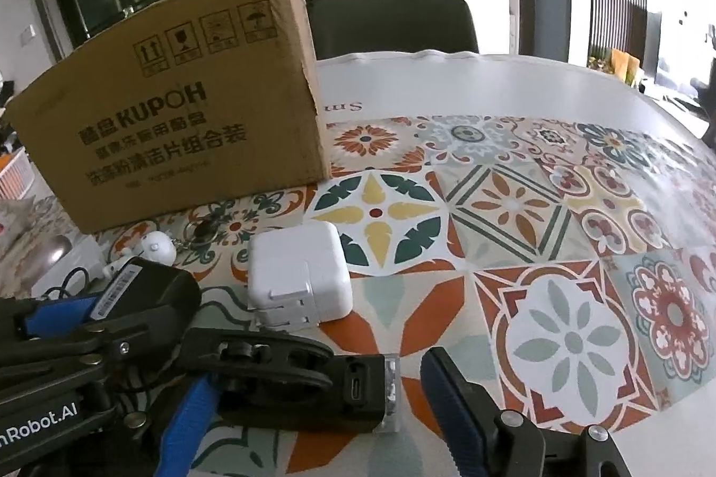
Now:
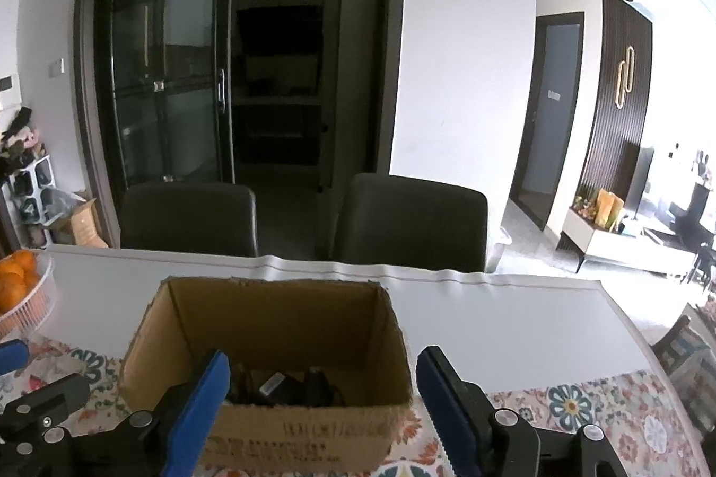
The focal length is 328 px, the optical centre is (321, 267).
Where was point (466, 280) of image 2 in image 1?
[452, 56]
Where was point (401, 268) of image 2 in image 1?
[374, 53]
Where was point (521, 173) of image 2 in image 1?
[528, 41]
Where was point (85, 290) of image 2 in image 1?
hidden
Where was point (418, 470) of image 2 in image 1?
[395, 178]
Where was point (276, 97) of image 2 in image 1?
hidden
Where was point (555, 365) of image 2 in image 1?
[577, 110]
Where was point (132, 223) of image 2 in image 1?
hidden
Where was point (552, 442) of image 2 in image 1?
on the gripper
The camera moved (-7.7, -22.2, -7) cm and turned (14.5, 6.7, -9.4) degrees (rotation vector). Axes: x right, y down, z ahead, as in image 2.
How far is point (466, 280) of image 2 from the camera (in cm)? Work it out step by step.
In image 1: (452, 56)
Lens distortion: too large to triangulate
Depth ≈ 60.0 cm
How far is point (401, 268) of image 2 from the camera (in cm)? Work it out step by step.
In image 1: (374, 53)
Lens distortion: too large to triangulate
Depth ≈ 61.8 cm
